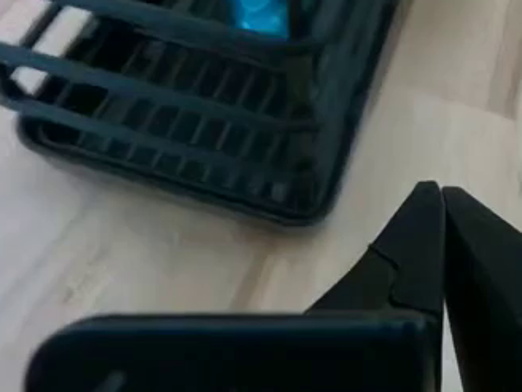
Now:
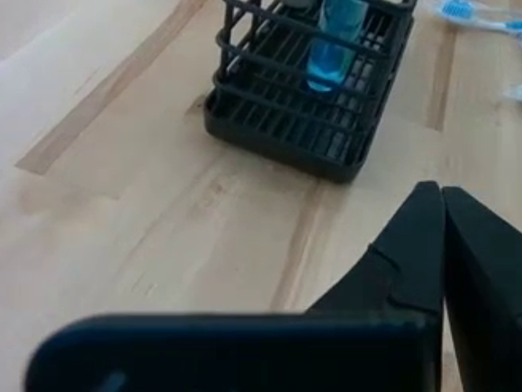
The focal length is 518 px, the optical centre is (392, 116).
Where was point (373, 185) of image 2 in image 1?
hidden
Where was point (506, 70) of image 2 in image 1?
out of view
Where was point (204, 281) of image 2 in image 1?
out of view
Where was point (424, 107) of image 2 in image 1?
[484, 65]
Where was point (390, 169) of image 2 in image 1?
hidden
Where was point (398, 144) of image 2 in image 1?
[428, 152]
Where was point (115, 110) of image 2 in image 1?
out of view
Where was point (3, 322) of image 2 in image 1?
out of view
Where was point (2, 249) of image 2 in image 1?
out of view
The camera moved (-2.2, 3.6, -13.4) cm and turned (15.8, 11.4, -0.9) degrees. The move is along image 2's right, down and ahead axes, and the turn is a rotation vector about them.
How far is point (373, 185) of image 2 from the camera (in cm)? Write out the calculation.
In image 1: hidden, so can't triangulate
Depth by eye ≈ 24.5 cm
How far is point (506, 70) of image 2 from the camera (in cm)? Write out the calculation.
In image 1: out of view, so can't triangulate
Depth by eye ≈ 36.0 cm
